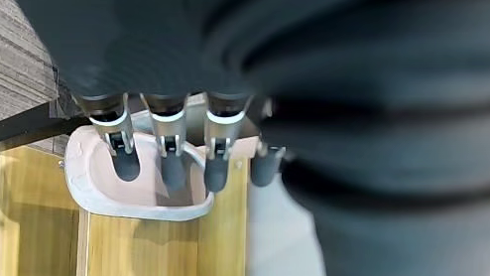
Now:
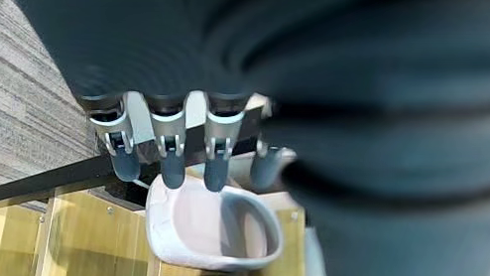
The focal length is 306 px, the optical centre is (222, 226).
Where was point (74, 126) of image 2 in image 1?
[31, 74]
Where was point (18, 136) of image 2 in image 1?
out of view
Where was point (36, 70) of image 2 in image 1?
out of view
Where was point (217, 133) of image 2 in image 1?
on the gripper
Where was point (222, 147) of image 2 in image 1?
on the gripper
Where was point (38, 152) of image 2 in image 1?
out of view
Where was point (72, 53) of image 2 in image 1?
on the gripper
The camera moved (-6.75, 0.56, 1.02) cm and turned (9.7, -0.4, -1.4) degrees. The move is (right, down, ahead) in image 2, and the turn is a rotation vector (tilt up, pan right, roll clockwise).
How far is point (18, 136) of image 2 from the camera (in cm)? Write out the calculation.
In image 1: out of view, so can't triangulate
Depth ≈ 61.7 cm
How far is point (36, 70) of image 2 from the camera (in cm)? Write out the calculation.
In image 1: out of view, so can't triangulate
Depth ≈ 65.4 cm
